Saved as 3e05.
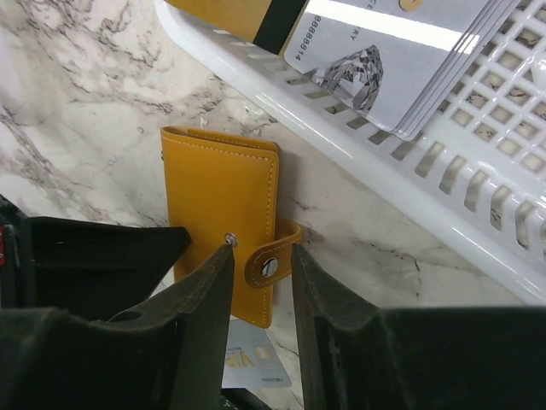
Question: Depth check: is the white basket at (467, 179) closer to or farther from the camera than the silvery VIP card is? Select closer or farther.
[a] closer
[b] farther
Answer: a

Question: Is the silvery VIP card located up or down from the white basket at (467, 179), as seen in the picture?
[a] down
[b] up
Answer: a

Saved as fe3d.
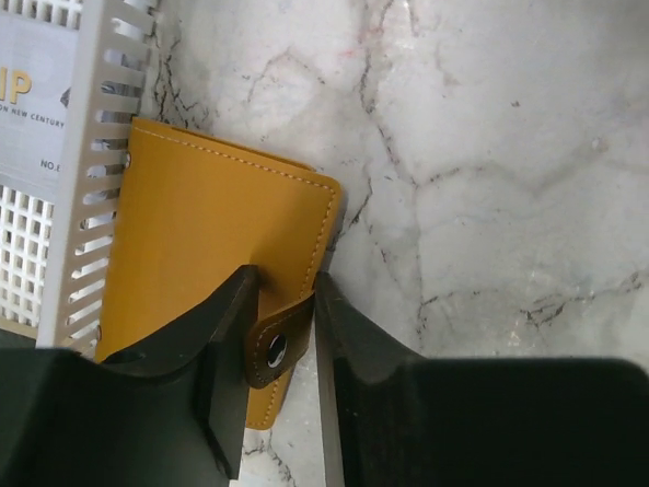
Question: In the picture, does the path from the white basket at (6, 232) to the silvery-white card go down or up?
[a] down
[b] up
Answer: b

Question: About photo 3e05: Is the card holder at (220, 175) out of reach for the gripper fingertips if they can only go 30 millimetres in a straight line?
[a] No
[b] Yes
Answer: b

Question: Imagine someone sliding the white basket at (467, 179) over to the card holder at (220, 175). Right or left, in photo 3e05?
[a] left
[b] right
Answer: a

